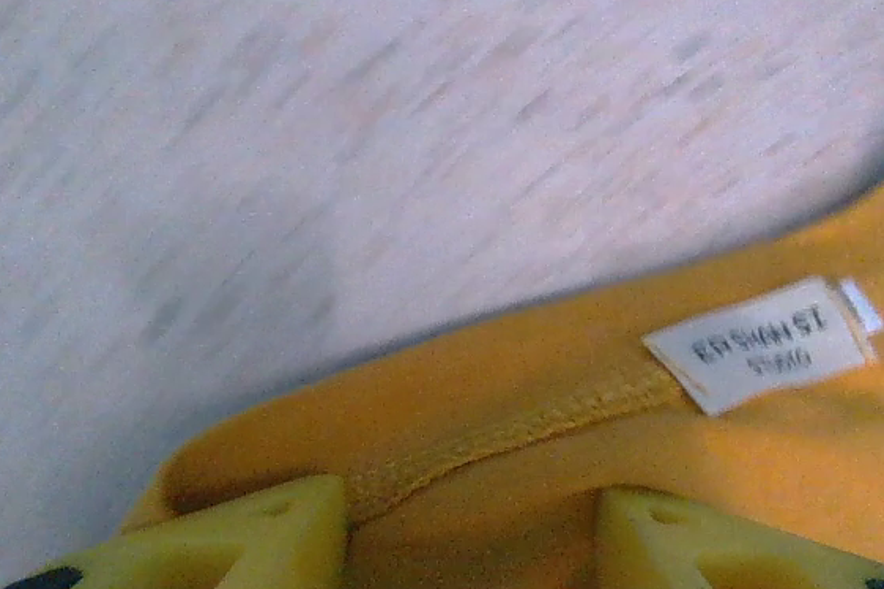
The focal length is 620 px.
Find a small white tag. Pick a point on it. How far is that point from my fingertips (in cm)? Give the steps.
Where the fingertips would meet: pixel (469, 512), depth ≈ 9.3 cm
Small white tag: pixel (793, 336), depth ≈ 11.3 cm
Forward = object depth − fingertip depth = 11.3 − 9.3 = 2.0 cm
Right of the fingertips ≈ 6.0 cm
Down from the fingertips ≈ -2.5 cm
Straight-line distance = √(forward² + right² + down²) = √(2.0² + 6.0² + (-2.5)²) = 6.8 cm
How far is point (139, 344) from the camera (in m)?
0.09
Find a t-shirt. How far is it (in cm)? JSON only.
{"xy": [478, 441], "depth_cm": 9.4}
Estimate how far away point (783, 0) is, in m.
0.13
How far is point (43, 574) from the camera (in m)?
0.06
